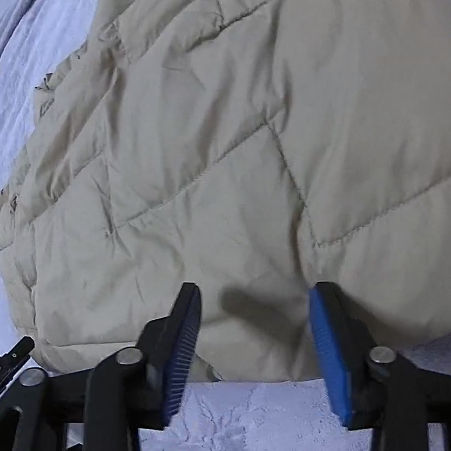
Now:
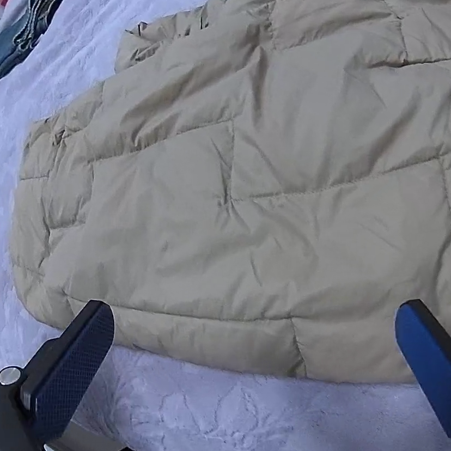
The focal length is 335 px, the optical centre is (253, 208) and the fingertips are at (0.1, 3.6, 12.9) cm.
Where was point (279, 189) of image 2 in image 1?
[145, 207]
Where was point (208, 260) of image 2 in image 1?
[112, 288]
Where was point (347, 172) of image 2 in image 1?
[186, 172]
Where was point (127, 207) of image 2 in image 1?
[55, 257]
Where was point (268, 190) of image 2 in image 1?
[138, 210]
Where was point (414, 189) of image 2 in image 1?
[246, 170]
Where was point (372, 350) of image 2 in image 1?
[251, 351]
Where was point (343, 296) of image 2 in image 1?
[208, 302]
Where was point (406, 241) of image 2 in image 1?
[248, 232]
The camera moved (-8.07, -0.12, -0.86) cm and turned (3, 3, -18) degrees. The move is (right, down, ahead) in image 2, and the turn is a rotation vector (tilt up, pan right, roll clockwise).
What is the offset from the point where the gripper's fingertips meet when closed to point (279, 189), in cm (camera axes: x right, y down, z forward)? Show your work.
In image 1: (145, 207)
Lens distortion: small
Corrected for the turn = (145, 207) rotated by (-3, -3, 18) degrees = (129, 188)
Parallax in x = 129 - 279 = -150 px
Pixels from centre = 129 - 253 = -124 px
Depth = (focal length * move right - pixels from centre * move ahead) / parallax = (335 * (-8.07) - (-124) * (-0.86)) / (-150) = (-2703.45 - 106.64) / (-150) = -2810.09 / (-150) = 18.7 cm
Right of the camera = (x - centre x) * depth / focal length = (279 - 253) * 18.7 / 335 = 1.5 cm
Down from the camera = (y - centre y) * depth / focal length = (189 - 208) * 18.7 / 335 = -1.1 cm
Offset = (right, down, depth) - fingertips = (1.5, -1.1, 18.7) - (0.1, 3.6, 12.9) = (1.4, -4.7, 5.8) cm
Would closing now pinch that exact spot? no
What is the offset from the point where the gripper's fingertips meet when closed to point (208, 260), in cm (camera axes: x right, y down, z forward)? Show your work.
In image 1: (112, 288)
Lens distortion: too large to triangulate
Depth ≈ 18.5 cm
Right of the camera = (x - centre x) * depth / focal length = (208 - 253) * 18.5 / 335 = -2.5 cm
Down from the camera = (y - centre y) * depth / focal length = (260 - 208) * 18.5 / 335 = 2.9 cm
Offset = (right, down, depth) - fingertips = (-2.5, 2.9, 18.5) - (0.1, 3.6, 12.9) = (-2.6, -0.7, 5.6) cm
Would closing now pinch that exact spot? no
